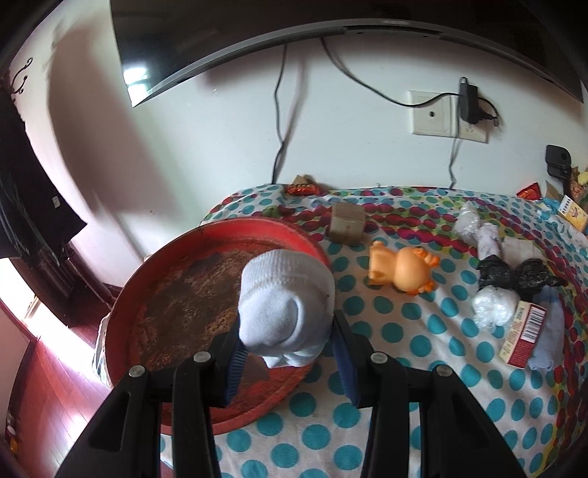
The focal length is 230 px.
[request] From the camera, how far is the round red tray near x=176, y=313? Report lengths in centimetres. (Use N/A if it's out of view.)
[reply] 29
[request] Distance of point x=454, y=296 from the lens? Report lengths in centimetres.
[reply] 21
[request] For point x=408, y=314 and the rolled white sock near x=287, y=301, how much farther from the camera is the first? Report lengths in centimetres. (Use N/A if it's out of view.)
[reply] 13
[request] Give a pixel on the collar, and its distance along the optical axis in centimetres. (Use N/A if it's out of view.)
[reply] N/A
